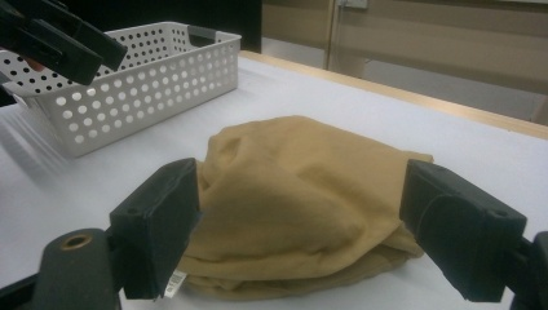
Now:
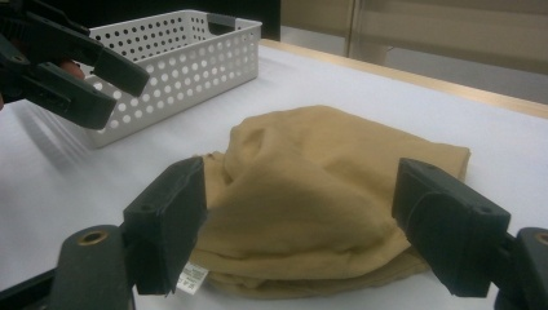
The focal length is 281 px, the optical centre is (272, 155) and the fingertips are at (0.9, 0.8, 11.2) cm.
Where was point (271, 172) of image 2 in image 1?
[245, 178]
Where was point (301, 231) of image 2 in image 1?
[275, 234]
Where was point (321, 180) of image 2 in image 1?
[293, 185]
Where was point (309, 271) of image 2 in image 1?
[283, 272]
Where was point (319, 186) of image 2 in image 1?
[291, 191]
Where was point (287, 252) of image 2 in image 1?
[262, 254]
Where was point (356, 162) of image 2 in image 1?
[327, 168]
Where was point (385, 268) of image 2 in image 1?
[354, 266]
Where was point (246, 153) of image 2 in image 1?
[222, 160]
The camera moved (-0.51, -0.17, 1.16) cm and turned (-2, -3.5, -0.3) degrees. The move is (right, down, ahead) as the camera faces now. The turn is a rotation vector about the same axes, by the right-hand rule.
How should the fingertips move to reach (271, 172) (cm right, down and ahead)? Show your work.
Same point in image 1: (245, 178)
Lens distortion: small
Without the rotation = (245, 178) rotated by (2, 3.5, 0.3) degrees = (262, 168)
Shift in x = 262 - 271 = -9 px, too small to triangulate
Depth ≈ 15.6 cm
Right of the camera = (x - centre x) × depth / focal length = (271 - 272) × 15.6 / 281 = -0.1 cm
Down from the camera = (y - centre y) × depth / focal length = (172 - 155) × 15.6 / 281 = 0.9 cm
From the fingertips = (right, down, depth) - fingertips = (-0.1, 0.9, 15.6) - (0.9, 0.8, 11.2) = (-1.0, 0.1, 4.4) cm
Between the fingers? no
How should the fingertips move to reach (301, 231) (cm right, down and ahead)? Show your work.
Same point in image 1: (275, 234)
Lens distortion: small
Without the rotation = (275, 234) rotated by (2, 3.5, 0.3) degrees = (292, 224)
Shift in x = 292 - 301 = -9 px, too small to triangulate
Depth ≈ 16.9 cm
Right of the camera = (x - centre x) × depth / focal length = (301 - 272) × 16.9 / 281 = 1.7 cm
Down from the camera = (y - centre y) × depth / focal length = (231 - 155) × 16.9 / 281 = 4.6 cm
From the fingertips = (right, down, depth) - fingertips = (1.7, 4.6, 16.9) - (0.9, 0.8, 11.2) = (0.8, 3.8, 5.7) cm
Between the fingers? no
